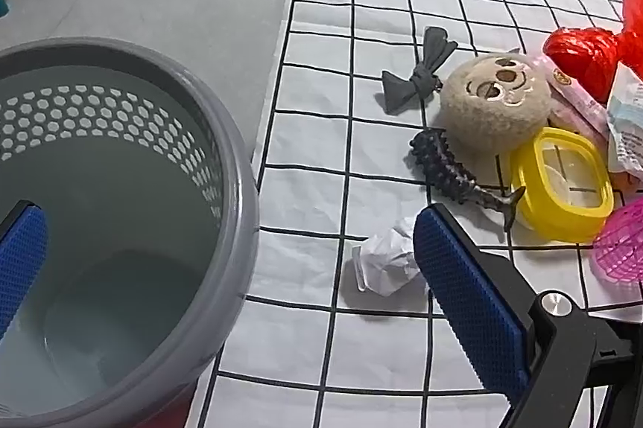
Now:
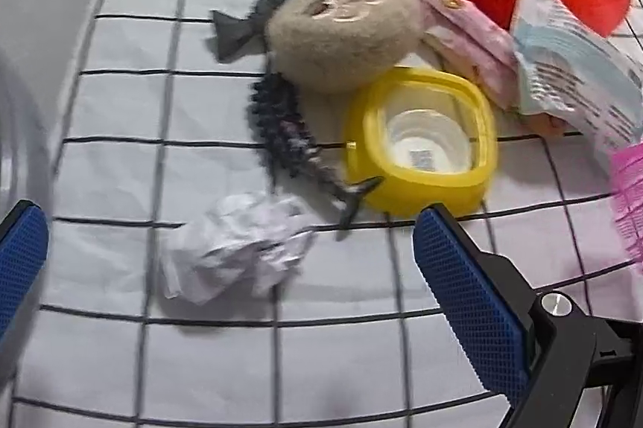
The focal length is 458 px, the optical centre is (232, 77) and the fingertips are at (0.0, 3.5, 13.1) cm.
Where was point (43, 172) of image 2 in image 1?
[253, 191]
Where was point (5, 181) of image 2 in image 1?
[231, 195]
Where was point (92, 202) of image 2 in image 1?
[292, 217]
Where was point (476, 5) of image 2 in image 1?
[580, 82]
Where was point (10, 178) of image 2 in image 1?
[235, 192]
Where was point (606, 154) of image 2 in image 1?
out of view
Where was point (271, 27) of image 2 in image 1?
[450, 100]
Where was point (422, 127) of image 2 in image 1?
[561, 175]
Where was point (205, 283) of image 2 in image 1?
[392, 280]
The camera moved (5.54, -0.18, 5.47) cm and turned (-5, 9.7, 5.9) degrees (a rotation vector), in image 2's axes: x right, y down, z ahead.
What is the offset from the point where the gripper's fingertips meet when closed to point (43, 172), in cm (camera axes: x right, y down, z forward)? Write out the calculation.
Same point in image 1: (253, 191)
Lens distortion: too large to triangulate
Depth by eye ~ 17.2 cm
Right of the camera ~ -7.7 cm
Down from the camera ~ 3.8 cm
From the fingertips = (right, down, depth) - fingertips = (-7.7, 3.8, 17.2) - (0.0, 3.5, 13.1) = (-7.7, 0.3, 4.1) cm
Between the fingers? no
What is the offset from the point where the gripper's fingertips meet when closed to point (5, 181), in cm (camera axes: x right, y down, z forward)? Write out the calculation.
Same point in image 1: (231, 195)
Lens distortion: too large to triangulate
Depth by eye ~ 15.7 cm
Right of the camera ~ -8.7 cm
Down from the camera ~ 4.0 cm
From the fingertips = (right, down, depth) - fingertips = (-8.7, 4.0, 15.7) - (0.0, 3.5, 13.1) = (-8.7, 0.5, 2.6) cm
Between the fingers? no
